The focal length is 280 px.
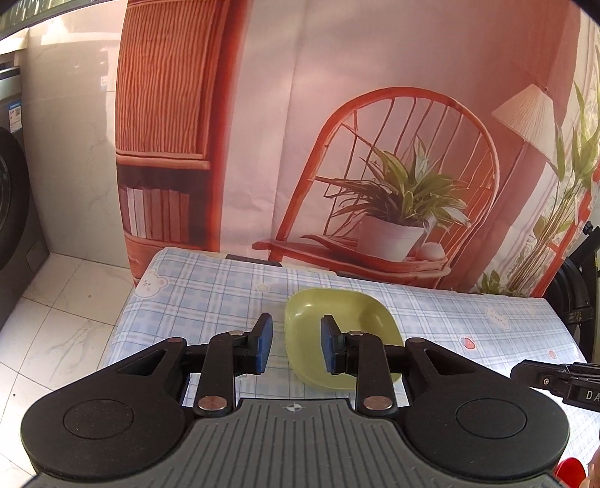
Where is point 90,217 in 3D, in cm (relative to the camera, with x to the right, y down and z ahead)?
(-78.4, -14.1, 86.3)

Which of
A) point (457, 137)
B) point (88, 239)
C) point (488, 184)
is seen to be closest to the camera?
point (457, 137)

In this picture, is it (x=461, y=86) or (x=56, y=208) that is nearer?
(x=461, y=86)

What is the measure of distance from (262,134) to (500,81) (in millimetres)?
443

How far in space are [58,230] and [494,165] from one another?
4.878 ft

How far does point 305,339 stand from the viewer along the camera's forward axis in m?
0.329

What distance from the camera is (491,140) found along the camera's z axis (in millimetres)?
401

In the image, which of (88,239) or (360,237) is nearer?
(360,237)

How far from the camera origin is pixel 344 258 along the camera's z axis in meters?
0.558

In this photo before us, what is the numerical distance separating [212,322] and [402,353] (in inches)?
10.93

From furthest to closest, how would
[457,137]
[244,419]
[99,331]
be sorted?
[99,331]
[457,137]
[244,419]

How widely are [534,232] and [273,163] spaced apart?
2.283 feet

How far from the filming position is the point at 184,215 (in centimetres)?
47.2

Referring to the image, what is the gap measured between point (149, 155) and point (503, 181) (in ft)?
2.244

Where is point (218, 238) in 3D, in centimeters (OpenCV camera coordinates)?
(-14.0, -3.0, 50.7)

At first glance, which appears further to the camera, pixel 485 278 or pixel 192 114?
pixel 485 278

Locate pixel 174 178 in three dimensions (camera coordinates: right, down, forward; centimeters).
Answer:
(-20.1, -12.7, 43.0)

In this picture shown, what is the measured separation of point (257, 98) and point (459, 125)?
343 millimetres

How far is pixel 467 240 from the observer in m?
0.564

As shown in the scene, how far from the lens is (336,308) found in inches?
14.65

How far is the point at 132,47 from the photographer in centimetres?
28.6

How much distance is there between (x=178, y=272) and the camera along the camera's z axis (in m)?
0.380

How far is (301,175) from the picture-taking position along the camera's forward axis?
0.452m
